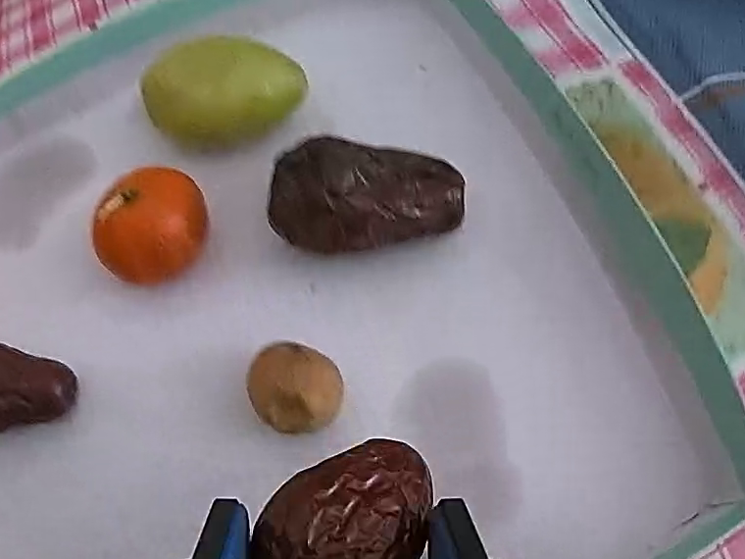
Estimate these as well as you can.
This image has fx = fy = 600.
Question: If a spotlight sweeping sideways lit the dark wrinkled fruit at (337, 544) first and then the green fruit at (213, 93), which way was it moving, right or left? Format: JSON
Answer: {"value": "left"}

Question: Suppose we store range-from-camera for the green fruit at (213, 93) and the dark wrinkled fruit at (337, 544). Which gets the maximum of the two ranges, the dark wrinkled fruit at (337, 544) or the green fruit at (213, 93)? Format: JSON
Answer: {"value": "the green fruit"}

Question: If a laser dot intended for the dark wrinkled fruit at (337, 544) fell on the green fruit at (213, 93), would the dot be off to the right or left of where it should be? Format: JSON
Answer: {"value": "left"}

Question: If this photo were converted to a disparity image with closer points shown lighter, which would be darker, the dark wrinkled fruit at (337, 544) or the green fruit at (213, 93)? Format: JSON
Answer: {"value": "the green fruit"}

